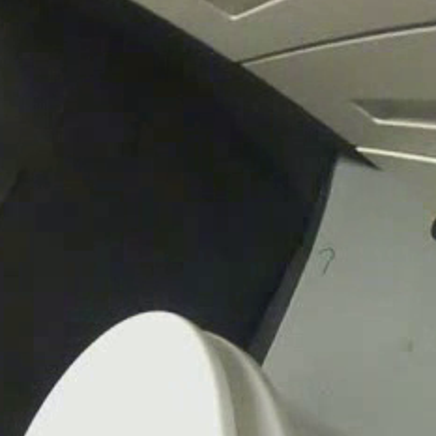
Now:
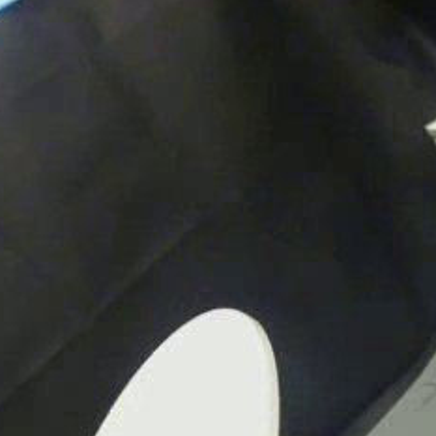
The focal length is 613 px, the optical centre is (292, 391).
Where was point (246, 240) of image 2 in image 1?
[77, 178]
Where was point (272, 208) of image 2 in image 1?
[80, 139]
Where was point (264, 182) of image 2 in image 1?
[61, 117]
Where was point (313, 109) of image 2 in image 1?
[82, 32]
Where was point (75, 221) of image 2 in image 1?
out of view
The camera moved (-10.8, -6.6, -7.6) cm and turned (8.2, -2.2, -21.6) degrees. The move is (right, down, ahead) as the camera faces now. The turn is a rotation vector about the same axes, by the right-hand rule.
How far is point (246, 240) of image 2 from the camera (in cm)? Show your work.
Match in image 1: (77, 178)
Lens distortion: too large to triangulate
Depth ≈ 107.8 cm
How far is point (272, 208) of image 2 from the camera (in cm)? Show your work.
Match in image 1: (80, 139)
Lens distortion: too large to triangulate
Depth ≈ 108.3 cm
